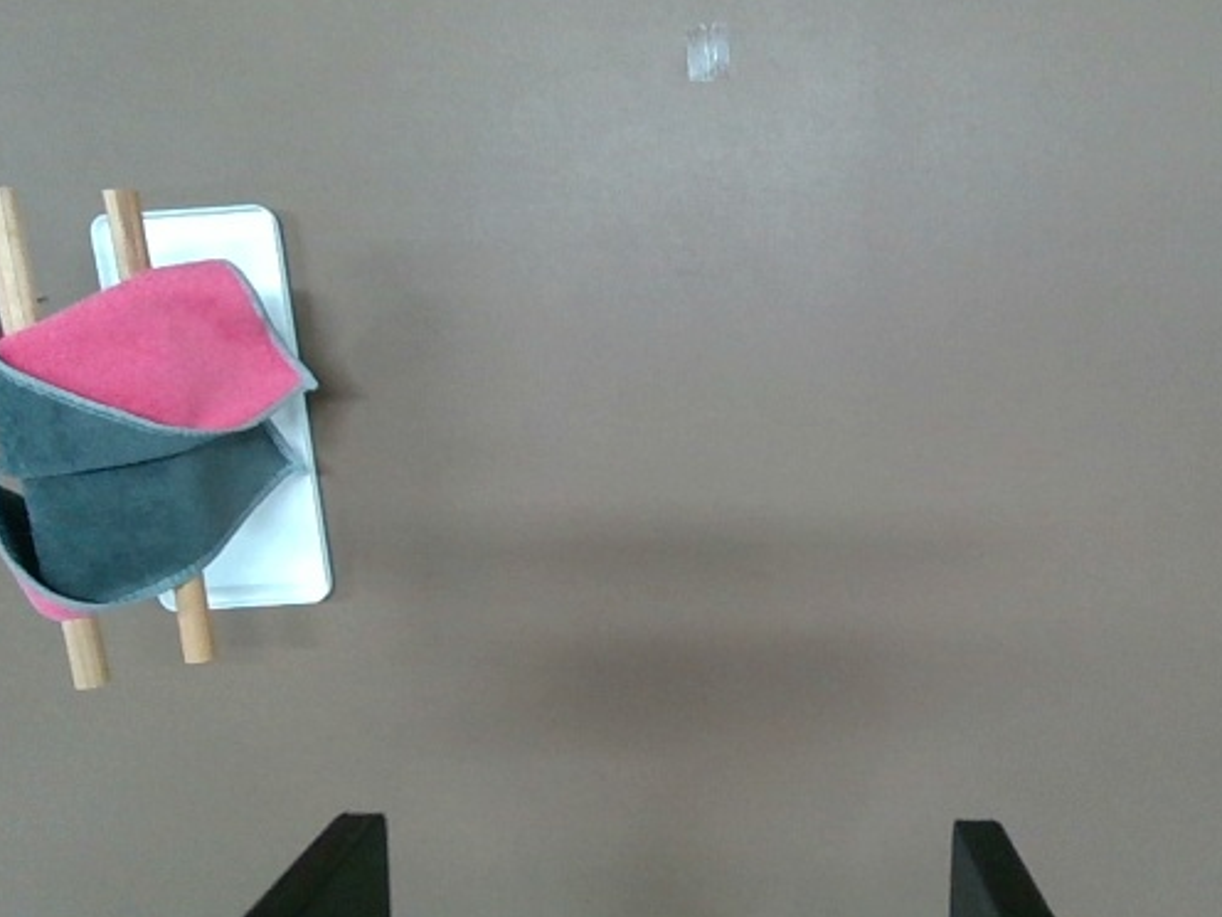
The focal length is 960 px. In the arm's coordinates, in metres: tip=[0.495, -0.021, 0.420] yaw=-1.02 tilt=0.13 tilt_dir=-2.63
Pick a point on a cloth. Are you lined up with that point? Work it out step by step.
Cloth: pixel (131, 403)
Going straight down, the gripper lands at: (720, 429)
Offset right in the image ~ -0.280 m
Offset up in the image ~ 0.038 m
Image right, in the arm's axes = (cos(yaw), sin(yaw)) = (cos(-1.02), sin(-1.02)) = (0.523, -0.852)
Image up, in the arm's axes = (-sin(yaw), cos(yaw)) = (0.852, 0.523)
Move = offset right * image right + offset up * image up = -0.280 * (0.523, -0.852) + 0.038 * (0.852, 0.523) = (-0.114, 0.258) m
Target = tip + move = (0.495, -0.021) + (-0.114, 0.258) = (0.381, 0.237) m
Distance to move = sqrt((-0.114)**2 + 0.258**2) = 0.282 m
Lined up (within 0.02 m)? 0.282 >= 0.02, so no
